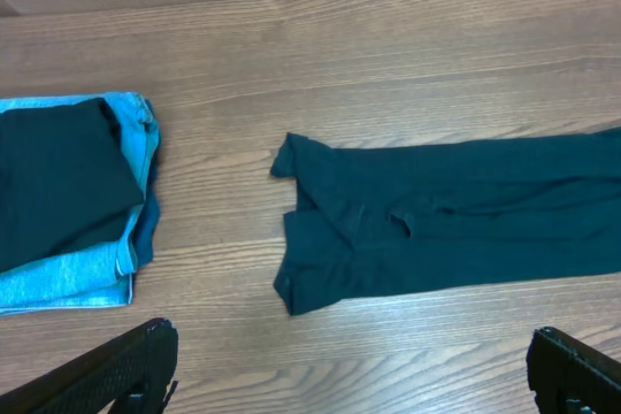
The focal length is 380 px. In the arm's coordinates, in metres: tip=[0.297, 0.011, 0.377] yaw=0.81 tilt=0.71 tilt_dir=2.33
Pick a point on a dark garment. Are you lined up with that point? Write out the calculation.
Dark garment: pixel (63, 191)
Where the gripper would land if lowered vertically: (340, 310)
Error right in the image ≈ -0.287 m
Error up in the image ≈ 0.117 m
Image right, in the arm's axes = (cos(yaw), sin(yaw)) = (cos(0.81), sin(0.81)) = (0.689, 0.724)
Image up, in the arm's axes = (-sin(yaw), cos(yaw)) = (-0.724, 0.689)
Move = error right × image right + error up × image up = -0.287 × (0.689, 0.724) + 0.117 × (-0.724, 0.689) = (-0.282, -0.127) m
Goal = tip + move = (0.297, 0.011) + (-0.282, -0.127) = (0.015, -0.116) m
Length of the move = √((-0.282)² + (-0.127)²) = 0.309 m
Lined up (within 0.02 m)? 0.309 ≥ 0.02, so no
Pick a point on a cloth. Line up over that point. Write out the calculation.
Cloth: pixel (79, 280)
Where the gripper would land if lowered vertically: (340, 310)
Error right in the image ≈ -0.286 m
Error up in the image ≈ 0.030 m
Image right, in the arm's axes = (cos(yaw), sin(yaw)) = (cos(0.81), sin(0.81)) = (0.689, 0.724)
Image up, in the arm's axes = (-sin(yaw), cos(yaw)) = (-0.724, 0.689)
Move = error right × image right + error up × image up = -0.286 × (0.689, 0.724) + 0.030 × (-0.724, 0.689) = (-0.219, -0.186) m
Goal = tip + move = (0.297, 0.011) + (-0.219, -0.186) = (0.078, -0.175) m
Length of the move = √((-0.219)² + (-0.186)²) = 0.287 m
Lined up before the move (within 0.02 m)? 0.287 ≥ 0.02, so no
